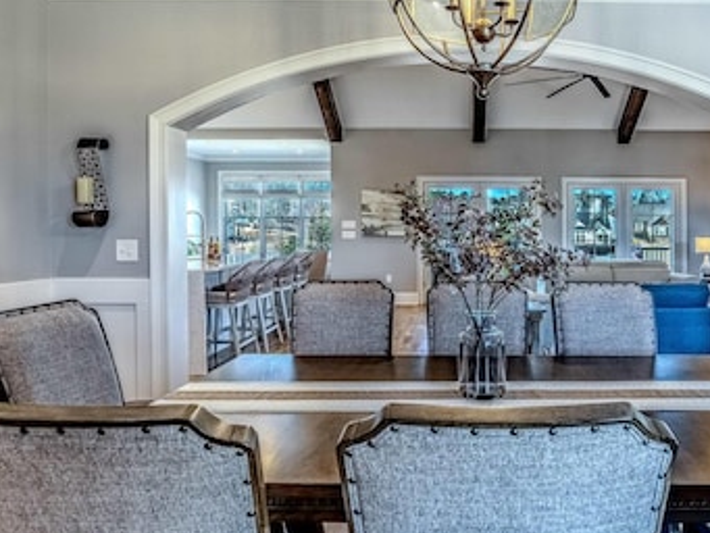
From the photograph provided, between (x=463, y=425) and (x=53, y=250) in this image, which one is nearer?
(x=463, y=425)

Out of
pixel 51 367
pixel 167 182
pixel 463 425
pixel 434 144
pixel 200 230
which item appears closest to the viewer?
pixel 463 425

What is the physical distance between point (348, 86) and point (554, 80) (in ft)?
9.25

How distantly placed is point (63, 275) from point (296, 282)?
435 centimetres

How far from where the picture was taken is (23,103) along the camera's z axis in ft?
13.5

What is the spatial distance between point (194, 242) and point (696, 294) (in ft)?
30.8

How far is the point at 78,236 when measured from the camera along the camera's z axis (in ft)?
14.2

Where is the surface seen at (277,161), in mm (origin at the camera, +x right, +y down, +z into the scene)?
(-1408, -2030, 13295)

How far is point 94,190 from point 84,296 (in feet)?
2.09

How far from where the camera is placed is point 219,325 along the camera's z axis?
25.9ft

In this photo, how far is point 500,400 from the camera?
2132 millimetres

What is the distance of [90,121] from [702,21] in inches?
144

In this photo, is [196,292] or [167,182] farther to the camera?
[196,292]

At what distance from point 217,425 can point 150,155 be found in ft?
10.9

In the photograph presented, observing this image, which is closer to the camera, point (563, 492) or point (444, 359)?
point (563, 492)

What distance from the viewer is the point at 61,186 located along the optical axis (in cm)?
432

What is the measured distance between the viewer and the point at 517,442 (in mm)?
1010

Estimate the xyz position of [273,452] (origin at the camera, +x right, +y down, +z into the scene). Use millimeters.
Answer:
(-190, 461, 1750)

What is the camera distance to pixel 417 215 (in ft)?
6.94

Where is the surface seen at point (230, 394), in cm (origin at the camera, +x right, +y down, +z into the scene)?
(-40, 43, 237)

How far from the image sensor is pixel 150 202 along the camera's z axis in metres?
4.21

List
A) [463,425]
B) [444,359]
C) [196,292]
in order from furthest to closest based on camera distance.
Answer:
[196,292], [444,359], [463,425]

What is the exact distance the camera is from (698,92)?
12.1ft
